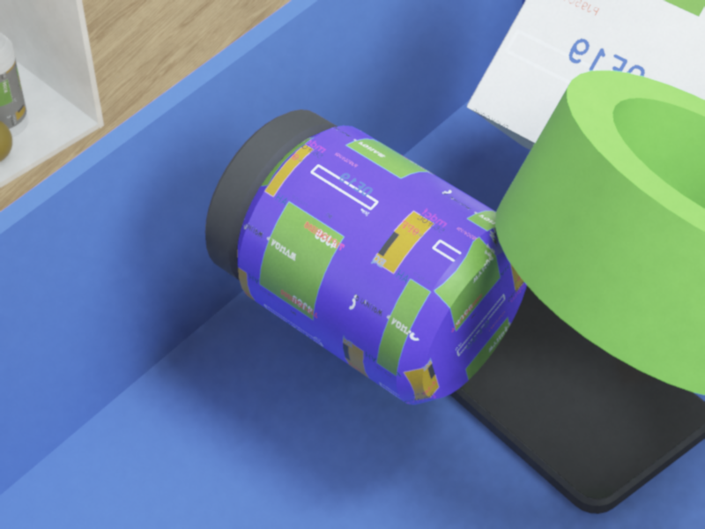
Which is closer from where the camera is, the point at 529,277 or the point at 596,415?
the point at 529,277

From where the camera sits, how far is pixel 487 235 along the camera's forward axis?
0.533 m

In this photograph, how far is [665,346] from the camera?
0.487 m

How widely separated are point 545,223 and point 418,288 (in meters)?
0.049

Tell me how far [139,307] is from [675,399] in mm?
207

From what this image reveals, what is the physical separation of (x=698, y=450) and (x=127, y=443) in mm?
216

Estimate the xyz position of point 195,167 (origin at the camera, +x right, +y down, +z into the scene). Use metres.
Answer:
(-0.058, -0.036, 0.620)

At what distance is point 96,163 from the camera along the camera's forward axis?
1.878 feet

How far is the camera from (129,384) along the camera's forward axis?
65.5 cm

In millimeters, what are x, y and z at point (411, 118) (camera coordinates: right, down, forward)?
(26, -64, 733)

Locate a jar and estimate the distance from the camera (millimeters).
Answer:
[364,254], 534 millimeters

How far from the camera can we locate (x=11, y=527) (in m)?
0.611

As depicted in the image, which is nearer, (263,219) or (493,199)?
(263,219)

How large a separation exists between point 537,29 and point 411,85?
11.0 cm

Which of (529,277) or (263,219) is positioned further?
(263,219)

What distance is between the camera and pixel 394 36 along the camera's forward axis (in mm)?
688

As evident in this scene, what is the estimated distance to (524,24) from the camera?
0.621 meters

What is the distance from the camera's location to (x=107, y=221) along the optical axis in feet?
1.946
